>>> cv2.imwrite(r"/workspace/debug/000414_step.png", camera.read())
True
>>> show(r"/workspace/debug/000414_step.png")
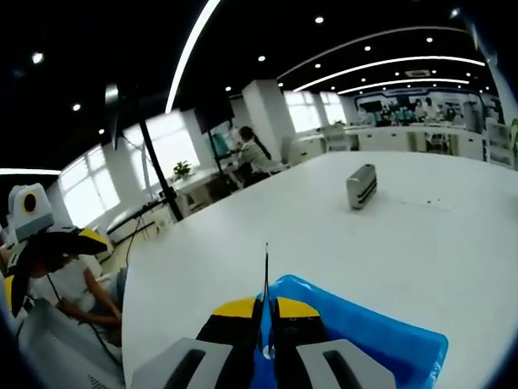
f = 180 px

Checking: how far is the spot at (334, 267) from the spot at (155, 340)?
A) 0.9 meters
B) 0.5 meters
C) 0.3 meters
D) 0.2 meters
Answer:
C)
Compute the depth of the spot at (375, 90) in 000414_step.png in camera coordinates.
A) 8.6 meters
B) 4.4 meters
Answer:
B)
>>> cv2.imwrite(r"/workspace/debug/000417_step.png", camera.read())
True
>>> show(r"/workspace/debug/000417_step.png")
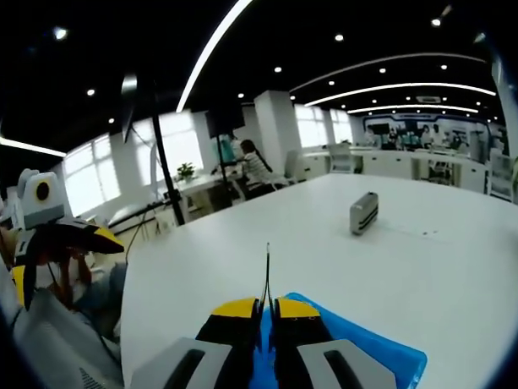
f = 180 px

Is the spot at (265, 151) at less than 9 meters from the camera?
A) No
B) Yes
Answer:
B)
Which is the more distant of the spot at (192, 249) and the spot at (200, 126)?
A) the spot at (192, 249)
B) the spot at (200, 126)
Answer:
B)
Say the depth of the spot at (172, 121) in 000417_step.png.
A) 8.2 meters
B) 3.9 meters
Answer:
B)
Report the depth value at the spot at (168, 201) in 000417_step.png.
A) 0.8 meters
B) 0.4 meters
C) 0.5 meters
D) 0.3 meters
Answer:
A)
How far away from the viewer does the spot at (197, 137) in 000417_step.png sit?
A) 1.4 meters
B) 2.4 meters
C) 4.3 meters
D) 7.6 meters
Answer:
C)
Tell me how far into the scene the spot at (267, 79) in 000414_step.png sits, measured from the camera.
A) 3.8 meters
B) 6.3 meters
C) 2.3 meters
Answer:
A)
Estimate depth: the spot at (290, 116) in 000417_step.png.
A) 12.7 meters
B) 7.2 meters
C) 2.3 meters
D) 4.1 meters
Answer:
D)
